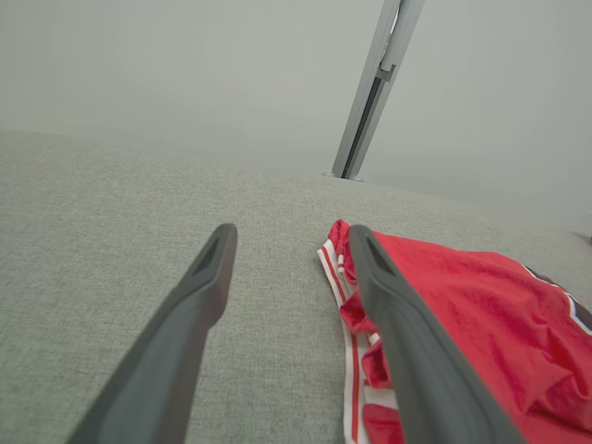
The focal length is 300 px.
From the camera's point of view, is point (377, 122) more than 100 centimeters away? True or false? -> False.
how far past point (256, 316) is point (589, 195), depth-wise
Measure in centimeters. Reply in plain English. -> Behind point (256, 316), at a greater camera distance, sits point (589, 195), by 62.0 centimeters.
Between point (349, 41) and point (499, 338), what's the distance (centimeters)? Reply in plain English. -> The Euclidean distance from point (349, 41) to point (499, 338) measures 58.6 centimeters.
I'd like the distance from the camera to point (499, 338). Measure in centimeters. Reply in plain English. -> The range from the camera to point (499, 338) is 17.2 centimeters.
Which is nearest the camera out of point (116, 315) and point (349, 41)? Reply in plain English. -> Comparing how far point (116, 315) and point (349, 41) are from the camera, the nearer is point (116, 315).
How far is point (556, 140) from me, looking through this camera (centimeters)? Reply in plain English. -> The distance from the camera to point (556, 140) comes out to 72.1 centimeters.
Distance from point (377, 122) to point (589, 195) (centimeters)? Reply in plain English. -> From point (589, 195) to point (377, 122) it is 69.7 centimeters.
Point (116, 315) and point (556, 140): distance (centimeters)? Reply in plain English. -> The actual distance between point (116, 315) and point (556, 140) is close to 97.5 centimeters.
